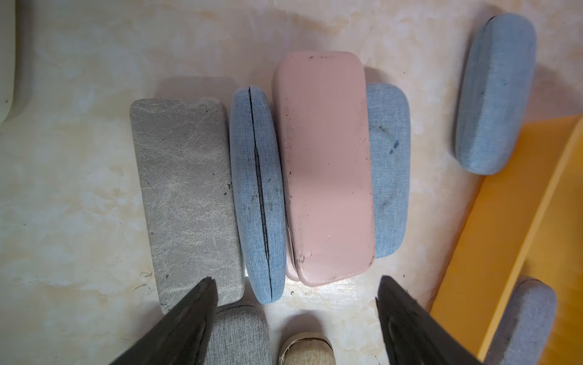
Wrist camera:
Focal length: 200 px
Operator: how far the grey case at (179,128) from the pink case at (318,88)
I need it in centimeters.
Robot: Somewhere around 10 cm.
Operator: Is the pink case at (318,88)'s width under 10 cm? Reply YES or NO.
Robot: YES
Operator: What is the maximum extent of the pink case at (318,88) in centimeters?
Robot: It's about 16 cm long.
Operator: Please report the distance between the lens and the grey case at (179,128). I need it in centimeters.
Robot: Depth: 15 cm.
